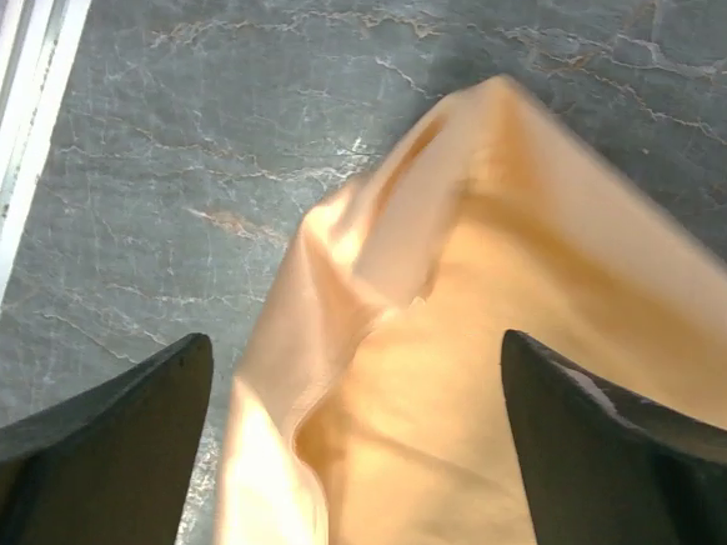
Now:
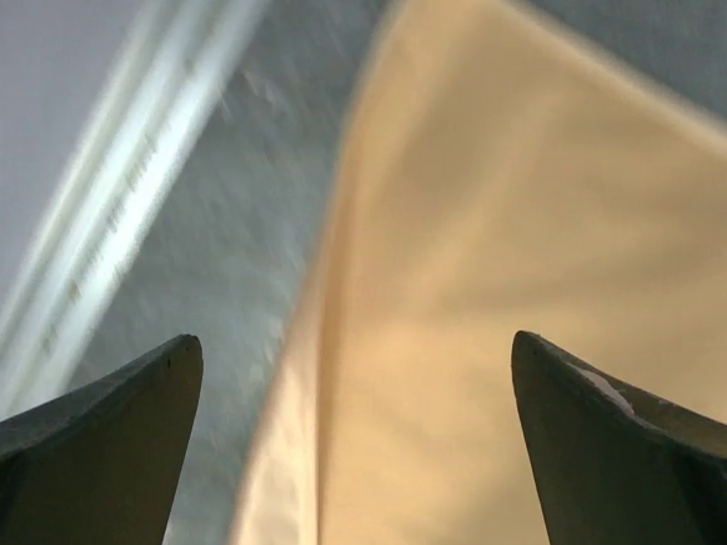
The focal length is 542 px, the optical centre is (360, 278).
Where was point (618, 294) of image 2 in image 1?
[534, 132]
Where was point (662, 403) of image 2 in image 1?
on the gripper
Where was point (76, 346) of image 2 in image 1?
[10, 258]
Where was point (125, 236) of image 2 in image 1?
[39, 136]
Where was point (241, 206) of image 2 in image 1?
[146, 88]
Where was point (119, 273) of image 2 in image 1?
[39, 176]
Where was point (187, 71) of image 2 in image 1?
out of view
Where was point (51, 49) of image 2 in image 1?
out of view
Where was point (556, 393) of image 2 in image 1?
on the gripper
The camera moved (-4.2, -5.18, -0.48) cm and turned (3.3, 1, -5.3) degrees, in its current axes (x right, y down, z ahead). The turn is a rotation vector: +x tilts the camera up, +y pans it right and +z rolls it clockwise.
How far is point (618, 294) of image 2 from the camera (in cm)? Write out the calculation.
In image 1: (534, 132)
Lens distortion: small
Corrected for the turn = (534, 132) rotated by (-3.3, -1, 5.3) degrees = (533, 182)
Disparity in y = 182 − 294 = -112 px
Pixels from centre = 182 − 278 = -96 px
Depth = (focal length × move down − pixels from centre × move ahead) / disparity = (542 × (-5.18) − (-96) × (-0.48)) / (-112) = (-2807.56 − 46.08) / (-112) = -2853.64 / (-112) = 25.5 cm
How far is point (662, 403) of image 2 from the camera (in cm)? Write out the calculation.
In image 1: it moves with the camera, so can't triangulate
Depth by eye ≈ 9.5 cm
